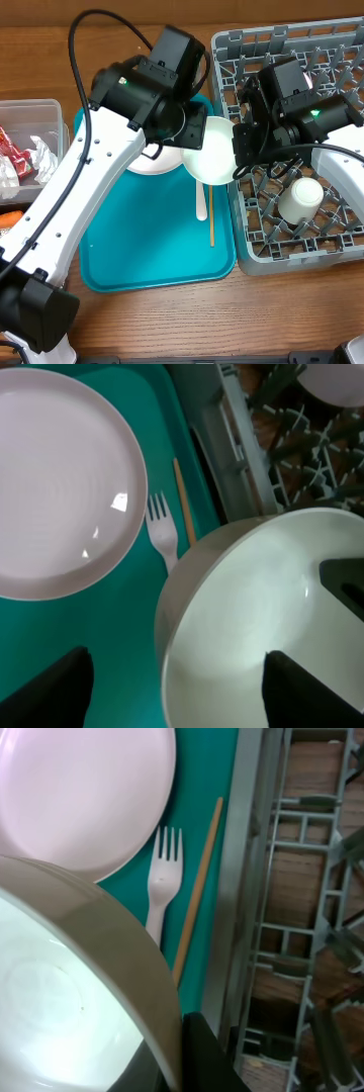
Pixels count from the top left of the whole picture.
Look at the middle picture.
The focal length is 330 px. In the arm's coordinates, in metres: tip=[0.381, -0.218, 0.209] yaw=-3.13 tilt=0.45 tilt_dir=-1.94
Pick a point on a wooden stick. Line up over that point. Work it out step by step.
Wooden stick: pixel (183, 491)
Going straight down, the gripper lands at: (138, 573)
Gap right in the image ≈ 0.040 m
Gap up in the image ≈ 0.076 m
Image right, in the arm's axes = (cos(yaw), sin(yaw)) = (cos(-3.13), sin(-3.13)) = (-1.000, -0.012)
Image up, in the arm's axes = (-sin(yaw), cos(yaw)) = (0.012, -1.000)
Move = gap right × image right + gap up × image up = 0.040 × (-1.000, -0.012) + 0.076 × (0.012, -1.000) = (-0.039, -0.076) m
Goal = tip + move = (0.381, -0.218) + (-0.039, -0.076) = (0.342, -0.294) m
Distance to move = √((-0.039)² + (-0.076)²) = 0.085 m
Lined up before the move (within 0.02 m)? 0.085 ≥ 0.02, so no
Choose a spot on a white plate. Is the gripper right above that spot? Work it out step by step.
White plate: pixel (26, 480)
Going straight down, the gripper lands at: (138, 573)
Gap right in the image ≈ -0.095 m
Gap up in the image ≈ 0.080 m
Image right, in the arm's axes = (cos(yaw), sin(yaw)) = (cos(-3.13), sin(-3.13)) = (-1.000, -0.012)
Image up, in the arm's axes = (-sin(yaw), cos(yaw)) = (0.012, -1.000)
Move = gap right × image right + gap up × image up = -0.095 × (-1.000, -0.012) + 0.080 × (0.012, -1.000) = (0.096, -0.079) m
Goal = tip + move = (0.381, -0.218) + (0.096, -0.079) = (0.477, -0.297) m
Distance to move = √(0.096² + (-0.079)²) = 0.124 m
Lined up (within 0.02 m)? 0.124 ≥ 0.02, so no
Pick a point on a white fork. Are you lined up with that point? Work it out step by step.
White fork: pixel (163, 531)
Going straight down, the gripper lands at: (138, 573)
Gap right in the image ≈ 0.021 m
Gap up in the image ≈ 0.039 m
Image right, in the arm's axes = (cos(yaw), sin(yaw)) = (cos(-3.13), sin(-3.13)) = (-1.000, -0.012)
Image up, in the arm's axes = (-sin(yaw), cos(yaw)) = (0.012, -1.000)
Move = gap right × image right + gap up × image up = 0.021 × (-1.000, -0.012) + 0.039 × (0.012, -1.000) = (-0.021, -0.039) m
Goal = tip + move = (0.381, -0.218) + (-0.021, -0.039) = (0.360, -0.257) m
Distance to move = √((-0.021)² + (-0.039)²) = 0.044 m
Lined up (within 0.02 m)? 0.044 ≥ 0.02, so no
